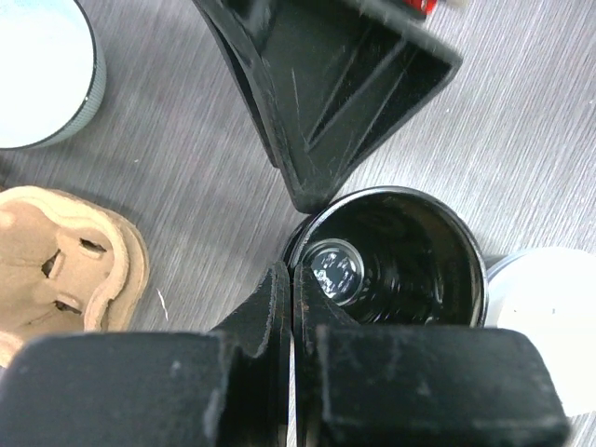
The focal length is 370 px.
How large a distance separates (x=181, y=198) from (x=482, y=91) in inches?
9.72

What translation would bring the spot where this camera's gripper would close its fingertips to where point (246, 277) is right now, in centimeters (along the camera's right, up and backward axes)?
(-3.7, -2.2, -13.4)

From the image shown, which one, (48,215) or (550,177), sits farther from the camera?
(550,177)

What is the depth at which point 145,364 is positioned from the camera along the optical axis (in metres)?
0.032

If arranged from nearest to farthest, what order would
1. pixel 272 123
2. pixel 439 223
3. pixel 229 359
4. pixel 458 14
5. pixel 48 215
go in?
pixel 229 359 < pixel 272 123 < pixel 439 223 < pixel 48 215 < pixel 458 14

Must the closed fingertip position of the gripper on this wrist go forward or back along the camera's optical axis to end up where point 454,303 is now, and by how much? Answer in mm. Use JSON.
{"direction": "forward", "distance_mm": 23}

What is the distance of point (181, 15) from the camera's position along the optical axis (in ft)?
0.909

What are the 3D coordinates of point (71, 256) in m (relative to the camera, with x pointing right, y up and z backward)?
(-0.159, -0.022, -0.254)

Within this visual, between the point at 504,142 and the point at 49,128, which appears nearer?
the point at 49,128

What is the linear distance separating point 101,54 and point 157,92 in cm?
5.0

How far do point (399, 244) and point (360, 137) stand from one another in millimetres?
84

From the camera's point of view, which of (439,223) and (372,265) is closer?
(439,223)

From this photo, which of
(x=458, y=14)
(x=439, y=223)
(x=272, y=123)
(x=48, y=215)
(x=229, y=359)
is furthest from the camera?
(x=458, y=14)

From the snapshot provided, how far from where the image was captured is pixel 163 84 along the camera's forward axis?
0.278 metres

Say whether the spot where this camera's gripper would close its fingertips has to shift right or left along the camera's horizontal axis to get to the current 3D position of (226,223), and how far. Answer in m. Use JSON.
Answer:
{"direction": "left", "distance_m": 0.052}

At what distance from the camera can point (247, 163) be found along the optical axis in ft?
0.920

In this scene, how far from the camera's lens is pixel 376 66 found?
111 mm

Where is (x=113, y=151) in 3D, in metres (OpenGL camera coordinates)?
(-0.143, 0.057, -0.280)

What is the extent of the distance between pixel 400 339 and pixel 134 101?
299mm

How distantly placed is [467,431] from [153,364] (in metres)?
0.027

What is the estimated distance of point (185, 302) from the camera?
11.15 inches

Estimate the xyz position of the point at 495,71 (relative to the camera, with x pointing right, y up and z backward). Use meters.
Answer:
(0.152, 0.119, -0.280)

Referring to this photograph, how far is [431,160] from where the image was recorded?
28.1 cm

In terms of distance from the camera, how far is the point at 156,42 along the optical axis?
0.278m

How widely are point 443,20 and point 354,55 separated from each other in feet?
0.716

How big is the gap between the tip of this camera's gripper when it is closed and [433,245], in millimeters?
76

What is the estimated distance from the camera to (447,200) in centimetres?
28.2
